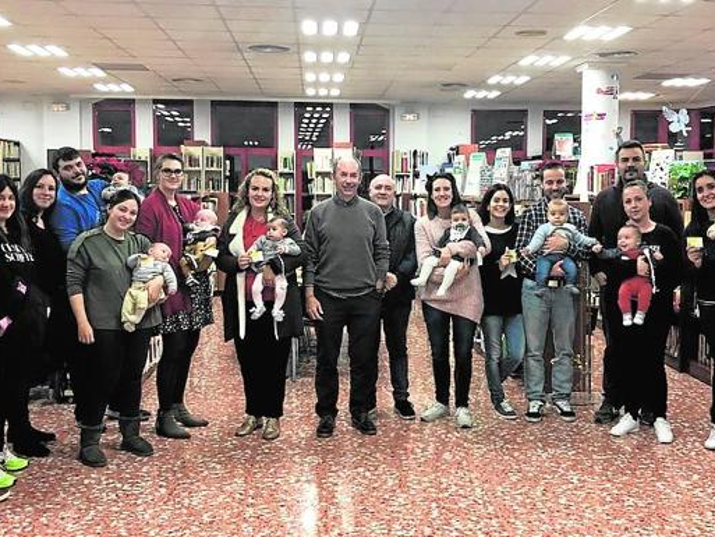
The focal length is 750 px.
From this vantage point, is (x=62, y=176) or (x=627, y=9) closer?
(x=62, y=176)

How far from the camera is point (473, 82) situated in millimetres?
13438

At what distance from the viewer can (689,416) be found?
16.0 feet

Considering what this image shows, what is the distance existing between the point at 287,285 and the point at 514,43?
6840 millimetres

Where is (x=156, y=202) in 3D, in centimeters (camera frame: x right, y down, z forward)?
(-113, -37, 420)

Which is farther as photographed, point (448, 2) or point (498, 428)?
point (448, 2)

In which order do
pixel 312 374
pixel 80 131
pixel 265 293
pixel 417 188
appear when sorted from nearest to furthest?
pixel 265 293 → pixel 312 374 → pixel 417 188 → pixel 80 131

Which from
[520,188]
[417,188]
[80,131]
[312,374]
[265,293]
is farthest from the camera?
[80,131]

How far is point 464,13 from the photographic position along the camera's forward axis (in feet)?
26.6

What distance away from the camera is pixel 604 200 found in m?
4.77

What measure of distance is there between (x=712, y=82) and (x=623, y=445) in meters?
11.7

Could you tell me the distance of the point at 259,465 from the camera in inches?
154

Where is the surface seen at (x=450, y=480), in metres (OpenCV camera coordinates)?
(0.46, 1.05, 3.75)

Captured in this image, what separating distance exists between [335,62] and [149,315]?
800cm

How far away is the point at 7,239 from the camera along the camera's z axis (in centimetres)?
354

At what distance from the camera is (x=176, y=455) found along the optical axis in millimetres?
4058

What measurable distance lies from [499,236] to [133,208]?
224cm

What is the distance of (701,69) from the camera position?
12.2 meters

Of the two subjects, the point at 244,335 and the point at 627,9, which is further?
the point at 627,9

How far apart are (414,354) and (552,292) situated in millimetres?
2410

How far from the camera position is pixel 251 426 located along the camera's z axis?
440 centimetres

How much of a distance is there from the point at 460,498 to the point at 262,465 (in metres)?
1.05

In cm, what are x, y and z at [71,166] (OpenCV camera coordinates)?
(-165, -59, 427)
